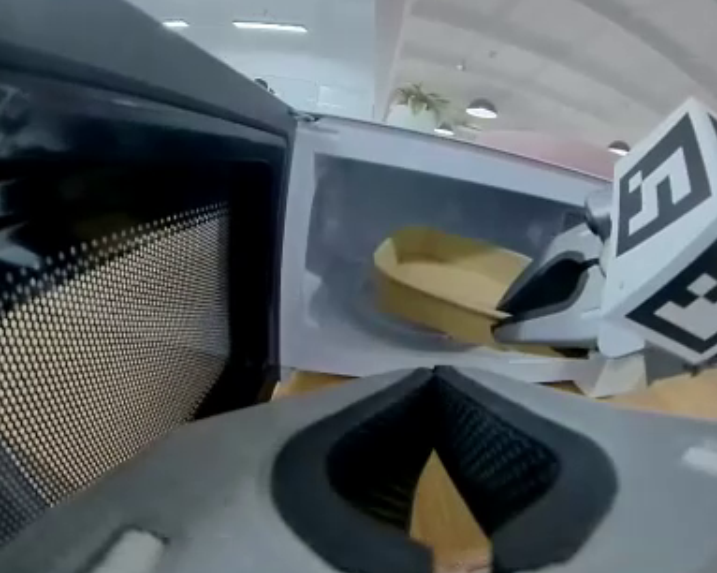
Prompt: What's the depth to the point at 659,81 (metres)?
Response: 2.004m.

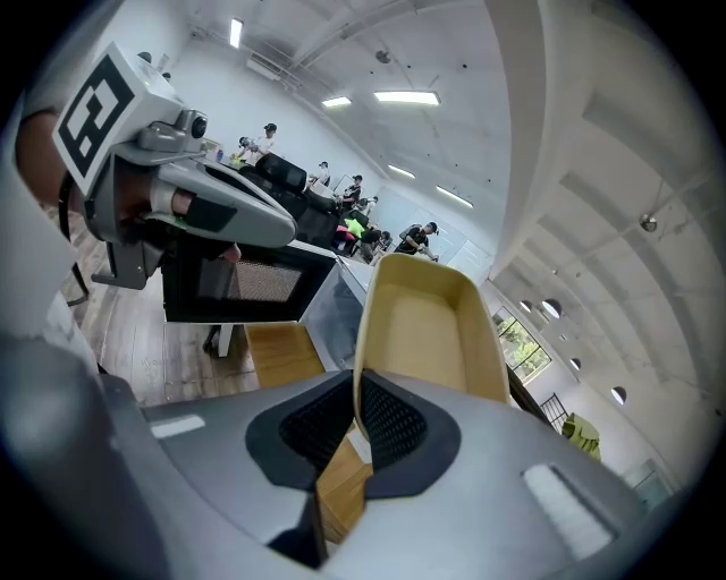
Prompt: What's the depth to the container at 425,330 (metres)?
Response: 0.161m.

